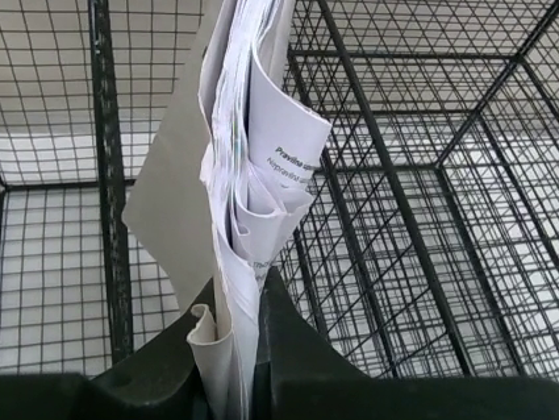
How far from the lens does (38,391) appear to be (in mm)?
34

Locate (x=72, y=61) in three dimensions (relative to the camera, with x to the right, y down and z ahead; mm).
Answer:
(-161, -116, 400)

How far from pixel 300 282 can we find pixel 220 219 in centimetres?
33.4

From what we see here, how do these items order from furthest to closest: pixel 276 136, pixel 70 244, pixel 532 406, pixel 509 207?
1. pixel 509 207
2. pixel 70 244
3. pixel 276 136
4. pixel 532 406

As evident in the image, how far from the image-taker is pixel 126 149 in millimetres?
440

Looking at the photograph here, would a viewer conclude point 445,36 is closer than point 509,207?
Yes

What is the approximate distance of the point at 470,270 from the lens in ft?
1.506

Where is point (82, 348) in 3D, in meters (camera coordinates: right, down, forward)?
(-0.138, 0.097, 0.359)

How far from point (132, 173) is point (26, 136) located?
0.094m

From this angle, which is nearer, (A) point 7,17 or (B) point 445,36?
(A) point 7,17

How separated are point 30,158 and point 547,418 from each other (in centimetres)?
45.1

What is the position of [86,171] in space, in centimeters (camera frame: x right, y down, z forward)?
(-16.1, -3.2, 42.8)

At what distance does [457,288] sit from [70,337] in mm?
311

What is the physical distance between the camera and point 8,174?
409mm

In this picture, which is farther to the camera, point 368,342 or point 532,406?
point 368,342

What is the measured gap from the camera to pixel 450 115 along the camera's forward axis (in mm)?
477

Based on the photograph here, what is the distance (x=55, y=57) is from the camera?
39.3cm

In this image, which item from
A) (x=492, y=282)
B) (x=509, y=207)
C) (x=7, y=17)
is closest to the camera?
(x=7, y=17)

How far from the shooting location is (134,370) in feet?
0.253

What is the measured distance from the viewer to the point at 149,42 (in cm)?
39.6

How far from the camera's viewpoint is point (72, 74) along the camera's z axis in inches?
16.17

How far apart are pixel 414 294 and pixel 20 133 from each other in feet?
1.168

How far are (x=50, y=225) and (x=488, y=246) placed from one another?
1.226 feet
